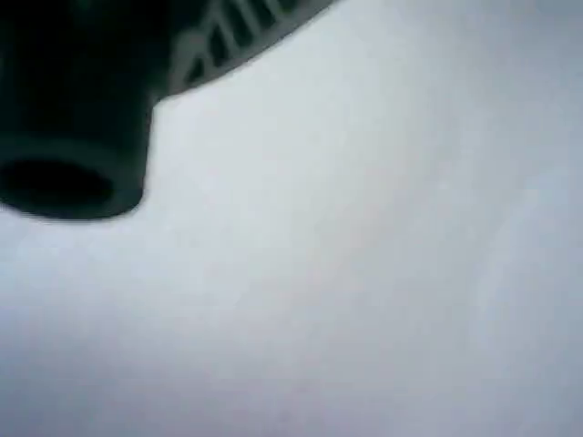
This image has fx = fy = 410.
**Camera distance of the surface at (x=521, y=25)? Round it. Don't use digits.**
seventeen centimetres

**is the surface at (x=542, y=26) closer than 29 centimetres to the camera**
yes

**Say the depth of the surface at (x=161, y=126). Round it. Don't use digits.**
eighteen centimetres

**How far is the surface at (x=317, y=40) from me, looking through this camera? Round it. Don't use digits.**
seventeen centimetres

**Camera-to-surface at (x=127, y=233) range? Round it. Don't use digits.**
nineteen centimetres

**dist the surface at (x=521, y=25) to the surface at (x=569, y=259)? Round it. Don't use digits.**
eleven centimetres

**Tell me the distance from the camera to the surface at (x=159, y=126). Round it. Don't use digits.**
eighteen centimetres

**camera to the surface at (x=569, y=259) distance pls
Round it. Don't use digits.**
twenty centimetres

